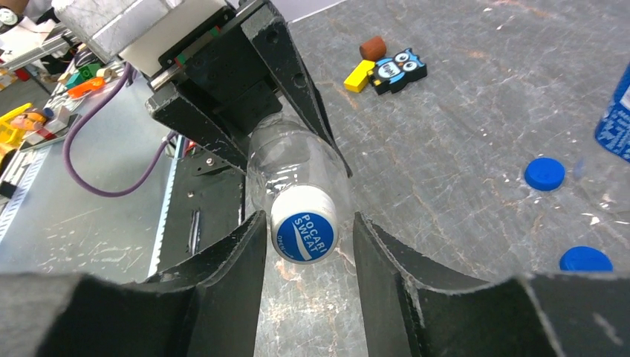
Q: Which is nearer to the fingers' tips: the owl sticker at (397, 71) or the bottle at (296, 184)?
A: The jaws are nearer to one of the owl sticker at (397, 71) and the bottle at (296, 184), namely the bottle.
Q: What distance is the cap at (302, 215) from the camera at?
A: Seen from the camera, the cap at (302, 215) lies at a depth of 5.3 in.
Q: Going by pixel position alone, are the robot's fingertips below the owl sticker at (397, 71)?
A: Yes.
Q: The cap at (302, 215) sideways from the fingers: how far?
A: The lateral shift required before the jaws line up with the cap at (302, 215) is 0.1 in to the left.
